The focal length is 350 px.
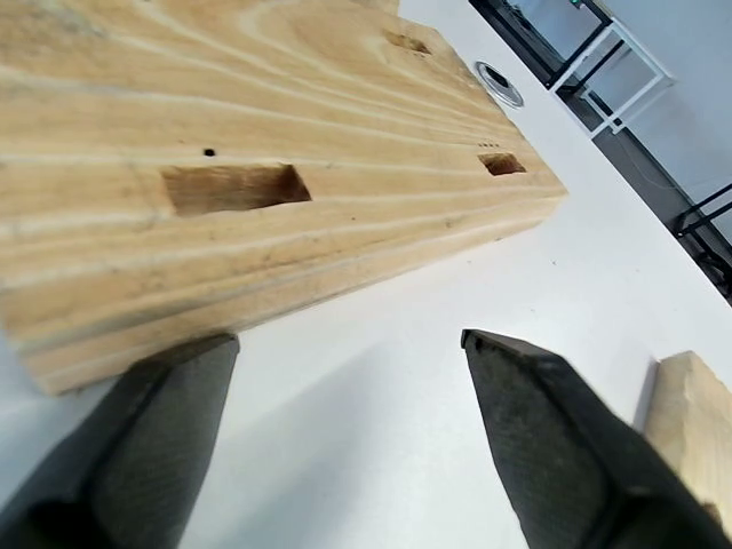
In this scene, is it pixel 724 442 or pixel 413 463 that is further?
pixel 724 442

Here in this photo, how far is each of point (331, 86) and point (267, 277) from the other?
0.09 m

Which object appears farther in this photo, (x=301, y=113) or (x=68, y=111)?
(x=301, y=113)

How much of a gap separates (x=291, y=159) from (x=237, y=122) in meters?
0.02

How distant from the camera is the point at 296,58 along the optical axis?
0.13 metres

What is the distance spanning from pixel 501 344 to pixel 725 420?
0.668 feet

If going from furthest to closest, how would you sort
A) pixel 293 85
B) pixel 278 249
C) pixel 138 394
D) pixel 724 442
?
pixel 724 442
pixel 293 85
pixel 278 249
pixel 138 394

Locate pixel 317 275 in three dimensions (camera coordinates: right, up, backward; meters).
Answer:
(-0.013, 0.007, -0.099)

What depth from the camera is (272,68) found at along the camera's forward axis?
0.397 ft

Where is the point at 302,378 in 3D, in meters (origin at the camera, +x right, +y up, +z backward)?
(-0.020, -0.025, -0.112)

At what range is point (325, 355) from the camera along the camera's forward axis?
119 millimetres

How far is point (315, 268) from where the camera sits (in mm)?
94

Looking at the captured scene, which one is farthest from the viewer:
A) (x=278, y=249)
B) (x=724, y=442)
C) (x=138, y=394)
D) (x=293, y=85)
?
(x=724, y=442)

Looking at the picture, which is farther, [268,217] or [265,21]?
[265,21]

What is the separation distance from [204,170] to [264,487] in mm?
85

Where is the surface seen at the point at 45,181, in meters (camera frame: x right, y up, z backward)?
(-0.063, 0.024, -0.068)

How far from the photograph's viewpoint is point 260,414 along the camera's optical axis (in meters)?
0.10

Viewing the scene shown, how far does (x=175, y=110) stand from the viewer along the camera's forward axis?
0.09 m

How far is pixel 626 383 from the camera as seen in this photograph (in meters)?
0.20

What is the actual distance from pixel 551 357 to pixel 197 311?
0.08 metres

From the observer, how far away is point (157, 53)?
9.7 cm

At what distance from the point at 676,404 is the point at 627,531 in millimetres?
185

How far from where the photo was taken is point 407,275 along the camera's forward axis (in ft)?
0.51
